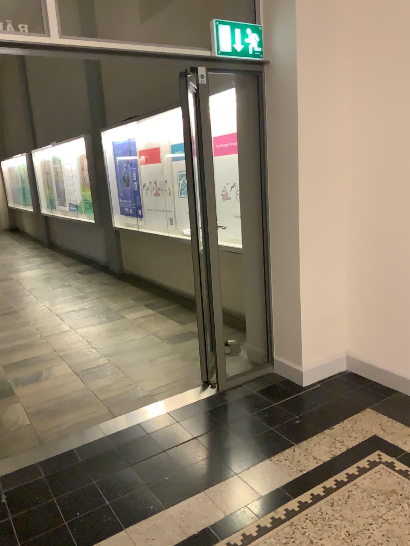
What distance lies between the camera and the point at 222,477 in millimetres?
2229

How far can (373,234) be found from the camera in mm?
2951

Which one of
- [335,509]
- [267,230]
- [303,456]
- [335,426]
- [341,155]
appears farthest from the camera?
[267,230]

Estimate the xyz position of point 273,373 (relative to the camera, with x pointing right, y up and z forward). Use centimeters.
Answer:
(52, -79, 334)

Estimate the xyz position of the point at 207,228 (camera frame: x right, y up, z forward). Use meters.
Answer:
(0.02, 0.25, 2.89)

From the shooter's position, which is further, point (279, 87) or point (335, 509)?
point (279, 87)

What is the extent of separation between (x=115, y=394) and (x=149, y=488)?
1.05 m

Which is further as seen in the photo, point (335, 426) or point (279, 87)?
point (279, 87)

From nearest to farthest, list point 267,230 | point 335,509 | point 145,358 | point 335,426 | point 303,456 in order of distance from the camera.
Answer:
point 335,509, point 303,456, point 335,426, point 267,230, point 145,358

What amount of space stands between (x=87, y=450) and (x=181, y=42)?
13.3 feet

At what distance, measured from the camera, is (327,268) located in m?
3.14

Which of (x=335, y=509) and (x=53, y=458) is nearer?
(x=335, y=509)

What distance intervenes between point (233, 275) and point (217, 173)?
1.01 metres

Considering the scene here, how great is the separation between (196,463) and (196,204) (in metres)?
1.53

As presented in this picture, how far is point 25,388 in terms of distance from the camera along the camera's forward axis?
11.0 ft

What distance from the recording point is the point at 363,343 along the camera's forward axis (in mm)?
3178

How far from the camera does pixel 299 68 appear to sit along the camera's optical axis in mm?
2738

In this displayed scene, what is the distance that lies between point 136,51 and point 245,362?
2294 millimetres

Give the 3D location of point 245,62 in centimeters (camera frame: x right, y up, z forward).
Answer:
(26, 130, 284)

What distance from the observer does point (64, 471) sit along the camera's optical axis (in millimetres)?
2355

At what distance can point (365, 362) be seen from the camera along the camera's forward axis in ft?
10.4

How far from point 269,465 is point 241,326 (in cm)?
200

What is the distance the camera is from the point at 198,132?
2.85 metres
